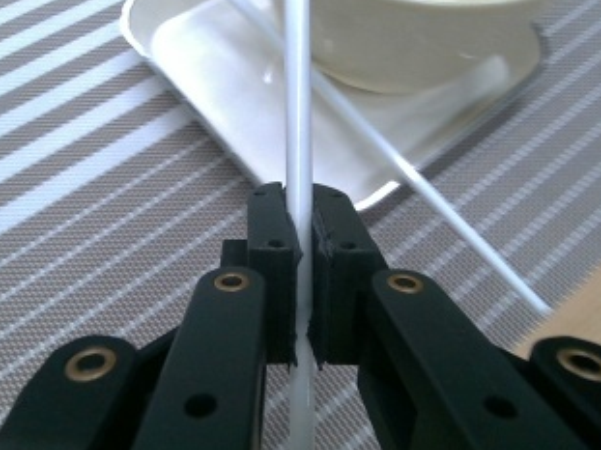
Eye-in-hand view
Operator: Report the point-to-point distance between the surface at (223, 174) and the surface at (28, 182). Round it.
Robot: 8 centimeters
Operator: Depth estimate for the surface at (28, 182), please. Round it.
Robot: 17 centimeters
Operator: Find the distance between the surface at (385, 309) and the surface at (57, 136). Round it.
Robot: 17 centimeters
